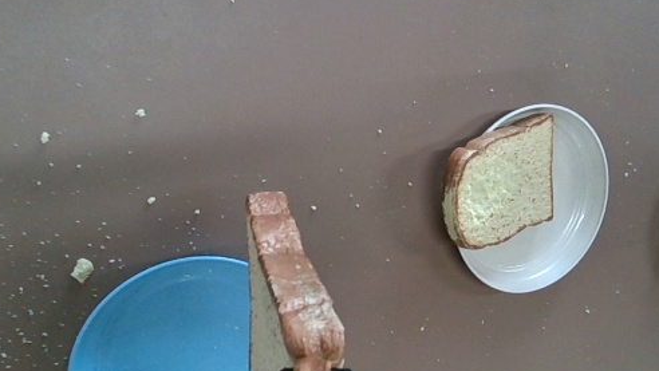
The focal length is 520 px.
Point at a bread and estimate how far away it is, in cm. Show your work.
Position in the image: (498, 182)
Opposite edges: (497, 129), (497, 243)
Span in the image = 243 - 129 = 114 px
Physical span ~ 11.0 cm
Depth = focal length * physical span / span in the image = 520 * 11.0 / 114 = 50.2 cm
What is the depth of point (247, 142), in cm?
43.0
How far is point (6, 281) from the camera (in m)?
0.38
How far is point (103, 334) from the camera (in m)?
0.41
